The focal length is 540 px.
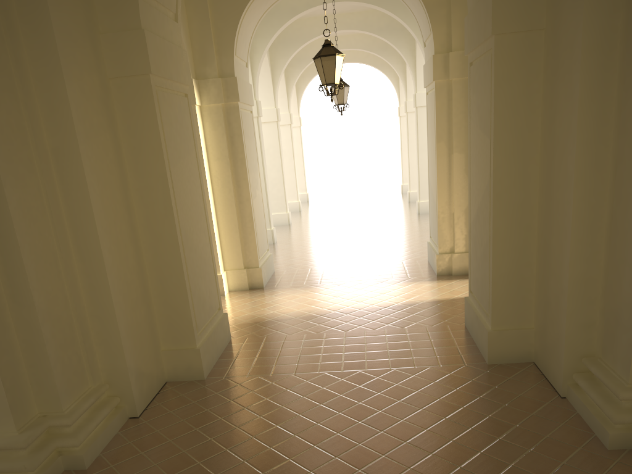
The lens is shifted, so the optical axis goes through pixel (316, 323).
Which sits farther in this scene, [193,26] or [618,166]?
[193,26]

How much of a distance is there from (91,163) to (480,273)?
4.64 meters

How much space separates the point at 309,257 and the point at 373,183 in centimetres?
2203

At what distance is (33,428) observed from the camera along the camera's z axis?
16.2ft

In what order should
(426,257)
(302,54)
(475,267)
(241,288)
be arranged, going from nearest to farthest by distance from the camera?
(475,267), (241,288), (426,257), (302,54)

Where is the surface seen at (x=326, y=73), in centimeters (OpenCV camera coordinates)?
(16, -380, 822)

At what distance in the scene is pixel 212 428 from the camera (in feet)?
18.5

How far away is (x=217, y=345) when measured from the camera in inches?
296

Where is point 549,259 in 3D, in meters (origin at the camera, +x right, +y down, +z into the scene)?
(2.45, -0.67, 5.66)

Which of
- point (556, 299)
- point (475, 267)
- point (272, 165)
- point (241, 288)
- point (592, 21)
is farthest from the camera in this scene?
point (272, 165)

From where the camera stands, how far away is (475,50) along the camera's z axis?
632 centimetres

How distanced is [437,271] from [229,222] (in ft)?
13.9

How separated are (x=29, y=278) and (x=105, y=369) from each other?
4.63 feet

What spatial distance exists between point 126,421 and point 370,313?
4.33 meters

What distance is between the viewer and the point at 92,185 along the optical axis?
17.4 feet

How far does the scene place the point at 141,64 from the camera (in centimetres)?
573

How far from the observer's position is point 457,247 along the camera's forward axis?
1049 centimetres

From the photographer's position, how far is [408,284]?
10.3m

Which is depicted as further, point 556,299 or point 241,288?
point 241,288

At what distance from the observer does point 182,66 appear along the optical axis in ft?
22.4

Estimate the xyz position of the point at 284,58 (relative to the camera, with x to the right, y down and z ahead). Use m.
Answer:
(-1.06, -8.83, 18.02)

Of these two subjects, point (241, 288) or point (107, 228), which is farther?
point (241, 288)

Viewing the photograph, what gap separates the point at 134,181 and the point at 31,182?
4.62 ft
